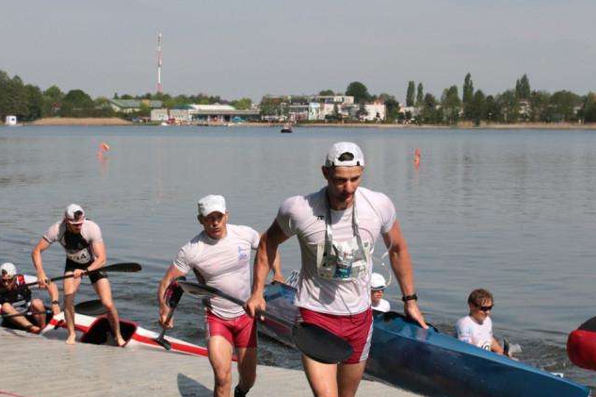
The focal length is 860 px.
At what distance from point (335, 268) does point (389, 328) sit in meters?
4.41

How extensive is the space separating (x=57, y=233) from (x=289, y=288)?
3.40 m

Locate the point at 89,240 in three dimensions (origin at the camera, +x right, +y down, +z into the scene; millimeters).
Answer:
(-2732, 562, 11439)

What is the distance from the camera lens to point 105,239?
26098 millimetres

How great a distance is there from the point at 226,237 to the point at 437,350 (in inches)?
104

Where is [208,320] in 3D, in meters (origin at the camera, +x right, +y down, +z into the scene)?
(-0.73, 1.00, 7.07)

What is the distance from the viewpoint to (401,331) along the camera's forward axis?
9.20 meters

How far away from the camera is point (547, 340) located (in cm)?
1411

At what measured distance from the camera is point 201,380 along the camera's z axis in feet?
29.5

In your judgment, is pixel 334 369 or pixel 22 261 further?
pixel 22 261

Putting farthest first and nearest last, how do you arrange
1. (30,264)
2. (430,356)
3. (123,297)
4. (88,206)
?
(88,206)
(30,264)
(123,297)
(430,356)

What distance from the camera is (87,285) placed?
19063 millimetres

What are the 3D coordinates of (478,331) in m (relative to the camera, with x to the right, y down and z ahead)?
(1.99, 1.46, 9.31)

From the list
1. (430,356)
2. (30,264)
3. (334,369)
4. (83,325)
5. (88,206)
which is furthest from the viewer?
(88,206)

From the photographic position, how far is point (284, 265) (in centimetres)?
2110

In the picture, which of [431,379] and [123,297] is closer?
[431,379]

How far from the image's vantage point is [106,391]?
843cm

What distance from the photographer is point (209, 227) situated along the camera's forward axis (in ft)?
24.1

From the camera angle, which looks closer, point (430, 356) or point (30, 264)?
point (430, 356)

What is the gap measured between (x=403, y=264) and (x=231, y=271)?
2175 millimetres

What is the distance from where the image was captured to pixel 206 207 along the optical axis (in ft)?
23.8

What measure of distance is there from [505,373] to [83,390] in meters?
4.13

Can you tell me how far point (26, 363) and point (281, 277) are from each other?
9.94ft
